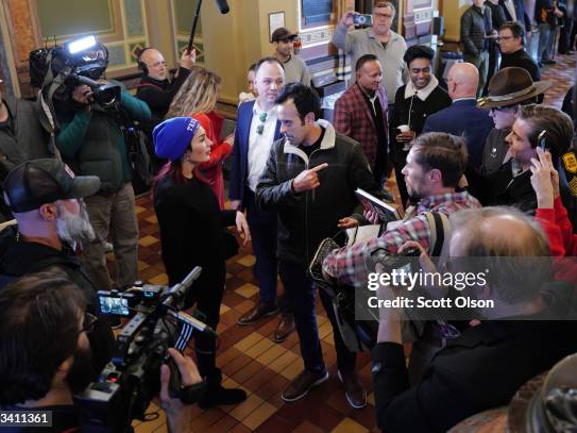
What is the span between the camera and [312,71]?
20.0 feet

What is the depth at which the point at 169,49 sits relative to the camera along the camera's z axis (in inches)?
239

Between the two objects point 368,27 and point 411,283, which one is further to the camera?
point 368,27

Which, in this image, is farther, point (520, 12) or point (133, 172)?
point (520, 12)

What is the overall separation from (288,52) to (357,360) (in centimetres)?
282

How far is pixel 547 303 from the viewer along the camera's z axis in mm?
1176

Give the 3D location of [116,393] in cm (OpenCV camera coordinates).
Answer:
(-37, 38, 116)

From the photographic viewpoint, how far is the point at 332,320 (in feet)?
7.97

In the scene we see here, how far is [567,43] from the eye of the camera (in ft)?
33.6

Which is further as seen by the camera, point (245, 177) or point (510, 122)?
point (245, 177)

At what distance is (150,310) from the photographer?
139 cm

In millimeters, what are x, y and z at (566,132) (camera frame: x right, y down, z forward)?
(1068, -322, 2051)

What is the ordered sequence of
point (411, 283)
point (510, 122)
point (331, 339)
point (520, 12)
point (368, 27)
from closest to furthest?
point (411, 283) → point (510, 122) → point (331, 339) → point (368, 27) → point (520, 12)

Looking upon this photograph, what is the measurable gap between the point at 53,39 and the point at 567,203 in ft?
15.4

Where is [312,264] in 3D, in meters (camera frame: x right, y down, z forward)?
(0.09, 0.17, 1.88)

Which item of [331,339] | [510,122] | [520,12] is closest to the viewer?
[510,122]

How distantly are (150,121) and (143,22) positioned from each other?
2.39m

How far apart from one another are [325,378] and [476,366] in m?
1.68

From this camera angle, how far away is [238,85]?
537cm

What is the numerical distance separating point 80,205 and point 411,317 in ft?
4.25

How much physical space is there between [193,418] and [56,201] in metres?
1.26

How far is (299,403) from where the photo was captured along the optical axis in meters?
2.59

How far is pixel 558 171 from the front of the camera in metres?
2.08
